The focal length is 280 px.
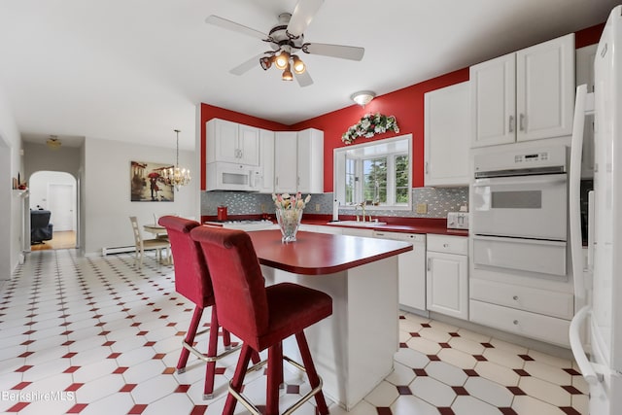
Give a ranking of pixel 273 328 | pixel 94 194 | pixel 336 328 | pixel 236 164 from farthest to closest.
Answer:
pixel 94 194
pixel 236 164
pixel 336 328
pixel 273 328

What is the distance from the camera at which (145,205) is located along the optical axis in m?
7.18

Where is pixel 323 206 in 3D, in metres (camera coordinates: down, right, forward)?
(-0.02, 0.21, 4.73)

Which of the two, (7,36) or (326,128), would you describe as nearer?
(7,36)

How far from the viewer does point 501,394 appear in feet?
5.69

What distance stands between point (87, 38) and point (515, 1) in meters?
3.57

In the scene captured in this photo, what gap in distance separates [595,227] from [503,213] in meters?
1.43

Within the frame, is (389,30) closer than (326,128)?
Yes

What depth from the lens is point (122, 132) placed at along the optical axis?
598 cm

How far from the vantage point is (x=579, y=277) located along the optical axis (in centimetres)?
114

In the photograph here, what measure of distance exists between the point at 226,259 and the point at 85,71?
349 cm

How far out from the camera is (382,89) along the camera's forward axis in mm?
3695

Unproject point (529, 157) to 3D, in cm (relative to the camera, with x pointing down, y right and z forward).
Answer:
(-39, 174, 223)

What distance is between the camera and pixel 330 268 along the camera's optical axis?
1198 millimetres

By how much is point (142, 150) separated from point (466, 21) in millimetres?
7360

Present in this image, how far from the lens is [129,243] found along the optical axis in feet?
22.7

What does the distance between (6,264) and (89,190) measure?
240 cm

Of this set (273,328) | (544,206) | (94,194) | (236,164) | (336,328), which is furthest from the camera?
(94,194)

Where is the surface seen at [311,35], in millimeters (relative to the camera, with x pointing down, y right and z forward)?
(-1550, 4, 2523)

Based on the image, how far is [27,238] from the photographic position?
6836mm

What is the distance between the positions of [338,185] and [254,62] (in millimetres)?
2497

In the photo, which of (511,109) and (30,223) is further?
(30,223)

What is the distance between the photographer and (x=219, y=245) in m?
1.14
